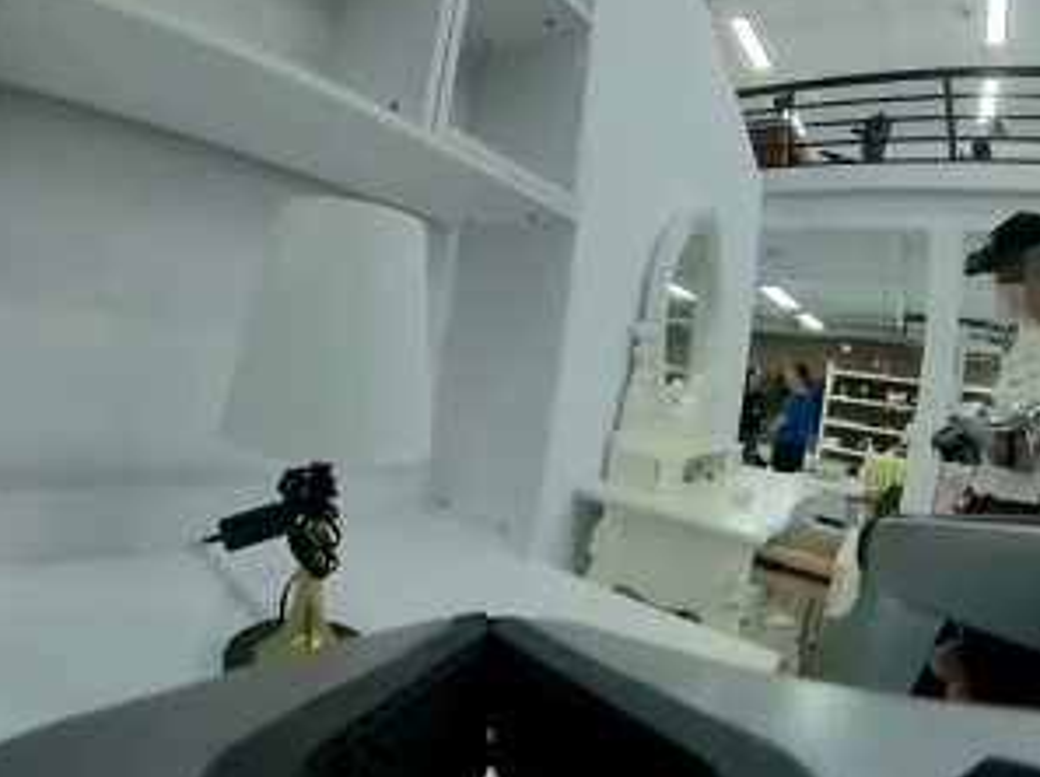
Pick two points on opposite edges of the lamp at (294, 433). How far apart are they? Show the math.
True size ≈ 14.3 cm
Edge pixels: (221, 429), (428, 442)
Size in pixels = √((428 - 221)² + (442 - 429)²) = 207 px
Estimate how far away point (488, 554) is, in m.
0.745
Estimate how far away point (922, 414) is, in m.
3.217
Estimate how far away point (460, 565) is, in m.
0.695
